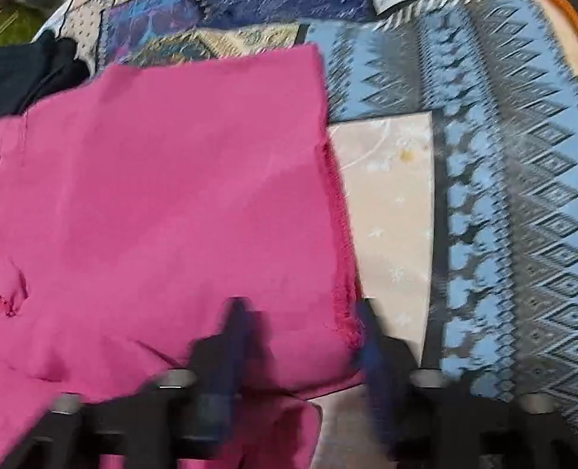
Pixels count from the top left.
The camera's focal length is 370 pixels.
What's the depth to the surface at (x=478, y=33), in cm? Answer in JSON.
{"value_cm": 18.9}
Let me know the depth of the bed @ (x=517, y=125). In cm, please. Answer in JSON.
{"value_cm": 14.9}
I need to know: is the surface at (x=357, y=154) nearer the camera than the surface at (x=58, y=313) is? Answer in JSON.
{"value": false}
At what distance from the camera does the surface at (x=521, y=130) appear, in cm? Answer in JSON.
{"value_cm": 14.6}
Give the 3D distance separating the surface at (x=521, y=130) and the bed @ (x=517, y=125). In cm, please. Answer in JSON.
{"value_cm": 0.4}
Compute the depth of the surface at (x=402, y=434) in camera coordinates. In cm, please. Answer in JSON.
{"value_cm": 6.2}
Looking at this photo, is the surface at (x=419, y=182) farther from the camera than the surface at (x=407, y=316)? Answer in JSON.
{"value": true}
Any idea how far the surface at (x=407, y=316) is from the surface at (x=402, y=434), in cm? Answer in JSON.
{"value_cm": 7.5}
